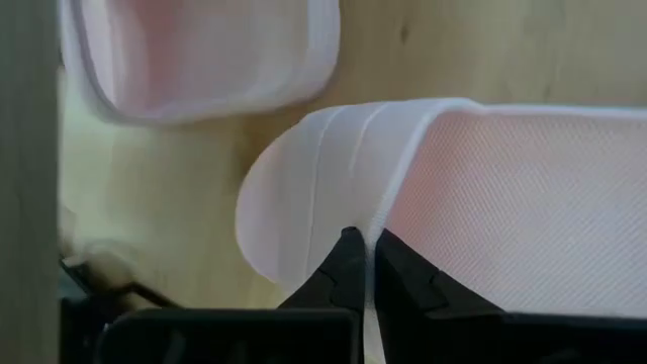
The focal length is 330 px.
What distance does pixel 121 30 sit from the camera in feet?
0.873

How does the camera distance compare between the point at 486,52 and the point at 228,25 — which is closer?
the point at 486,52

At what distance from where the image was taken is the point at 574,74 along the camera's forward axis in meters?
0.131

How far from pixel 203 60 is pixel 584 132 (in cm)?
21.0

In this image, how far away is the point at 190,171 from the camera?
0.243 meters

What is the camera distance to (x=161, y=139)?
25.6 cm

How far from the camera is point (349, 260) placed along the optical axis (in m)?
0.078

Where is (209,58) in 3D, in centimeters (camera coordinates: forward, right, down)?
(20.9, -7.5, -8.2)

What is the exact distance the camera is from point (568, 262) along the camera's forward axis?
0.426 ft

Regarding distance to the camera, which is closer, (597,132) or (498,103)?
(597,132)

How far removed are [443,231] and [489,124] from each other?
0.049 meters

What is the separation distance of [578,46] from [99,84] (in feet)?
1.121

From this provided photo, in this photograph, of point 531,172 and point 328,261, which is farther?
point 531,172

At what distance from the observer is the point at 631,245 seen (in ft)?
0.401

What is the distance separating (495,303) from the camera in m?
0.140

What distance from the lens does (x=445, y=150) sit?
14.1cm

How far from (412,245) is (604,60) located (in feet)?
0.347

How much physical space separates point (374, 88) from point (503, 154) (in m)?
0.072

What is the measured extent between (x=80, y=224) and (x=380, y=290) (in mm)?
359

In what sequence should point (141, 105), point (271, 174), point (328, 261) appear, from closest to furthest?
point (328, 261)
point (271, 174)
point (141, 105)

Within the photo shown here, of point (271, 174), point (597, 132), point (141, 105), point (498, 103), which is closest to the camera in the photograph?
point (597, 132)

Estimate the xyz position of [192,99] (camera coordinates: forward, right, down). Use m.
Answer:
(0.223, -0.092, -0.059)

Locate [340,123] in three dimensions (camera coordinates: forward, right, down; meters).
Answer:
(0.142, 0.006, -0.027)
